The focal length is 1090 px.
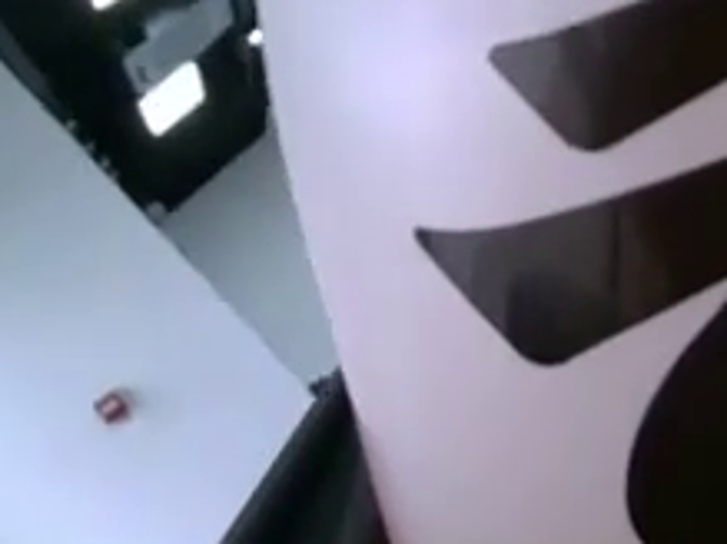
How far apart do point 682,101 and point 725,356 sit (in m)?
0.02

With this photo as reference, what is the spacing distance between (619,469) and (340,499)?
3.6 cm

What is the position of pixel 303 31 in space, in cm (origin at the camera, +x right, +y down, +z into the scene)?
(-0.3, -1.4, 6.7)

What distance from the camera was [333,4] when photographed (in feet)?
0.21

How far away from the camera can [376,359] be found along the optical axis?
7.6cm

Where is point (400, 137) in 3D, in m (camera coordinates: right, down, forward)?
(0.002, -0.008, 0.064)

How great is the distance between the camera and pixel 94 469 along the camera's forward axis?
136.42 inches

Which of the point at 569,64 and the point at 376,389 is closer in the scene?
the point at 569,64

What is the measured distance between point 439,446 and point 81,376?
352.5 centimetres

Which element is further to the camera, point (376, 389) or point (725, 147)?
point (376, 389)

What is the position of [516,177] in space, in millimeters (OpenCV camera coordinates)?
(9, -5, 61)

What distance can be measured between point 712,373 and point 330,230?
0.03 m

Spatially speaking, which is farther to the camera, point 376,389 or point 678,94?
point 376,389

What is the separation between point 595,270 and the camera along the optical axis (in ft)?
0.20

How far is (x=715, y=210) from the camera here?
5.8cm

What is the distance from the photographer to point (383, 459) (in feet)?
0.27

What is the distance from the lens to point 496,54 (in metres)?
0.06

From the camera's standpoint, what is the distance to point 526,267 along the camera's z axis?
0.06m

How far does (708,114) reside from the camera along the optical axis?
0.184ft

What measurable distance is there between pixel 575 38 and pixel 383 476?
0.132 feet
